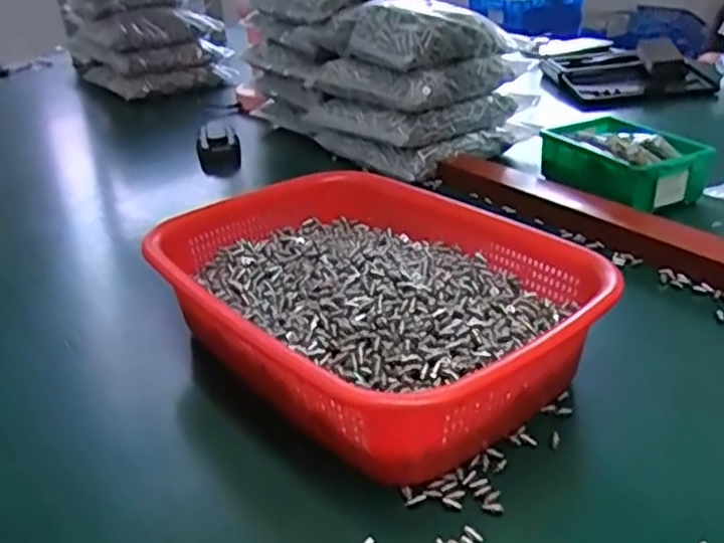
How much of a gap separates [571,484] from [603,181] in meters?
0.373

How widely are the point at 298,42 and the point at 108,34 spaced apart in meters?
0.655

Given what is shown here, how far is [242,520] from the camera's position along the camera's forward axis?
23.63 inches

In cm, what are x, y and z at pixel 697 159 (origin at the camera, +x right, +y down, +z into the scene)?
(31.3, -10.5, 63.7)

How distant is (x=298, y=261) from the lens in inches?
19.28

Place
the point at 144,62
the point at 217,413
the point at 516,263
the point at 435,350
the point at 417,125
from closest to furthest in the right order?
the point at 435,350
the point at 516,263
the point at 217,413
the point at 417,125
the point at 144,62

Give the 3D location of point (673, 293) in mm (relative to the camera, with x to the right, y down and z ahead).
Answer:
(239, 17, 523)

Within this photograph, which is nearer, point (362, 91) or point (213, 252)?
point (213, 252)

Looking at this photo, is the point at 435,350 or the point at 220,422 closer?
the point at 435,350

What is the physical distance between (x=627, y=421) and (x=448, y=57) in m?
0.455

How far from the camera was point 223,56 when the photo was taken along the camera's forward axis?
1.306 m

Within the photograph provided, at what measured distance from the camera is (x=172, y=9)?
1.298 metres

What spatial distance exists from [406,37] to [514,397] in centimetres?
44.6

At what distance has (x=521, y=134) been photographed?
83.3 cm

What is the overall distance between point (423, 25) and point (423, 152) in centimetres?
13.0

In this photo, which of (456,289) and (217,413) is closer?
(456,289)

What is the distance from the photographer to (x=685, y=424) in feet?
1.302

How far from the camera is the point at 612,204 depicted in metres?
0.638

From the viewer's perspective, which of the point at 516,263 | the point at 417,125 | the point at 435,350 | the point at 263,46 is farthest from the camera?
the point at 263,46

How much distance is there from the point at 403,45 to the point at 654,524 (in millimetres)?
511

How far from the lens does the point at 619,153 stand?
0.630m

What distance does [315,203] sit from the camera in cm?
56.5

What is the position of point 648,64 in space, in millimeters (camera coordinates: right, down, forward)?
(440, -318, 1048)
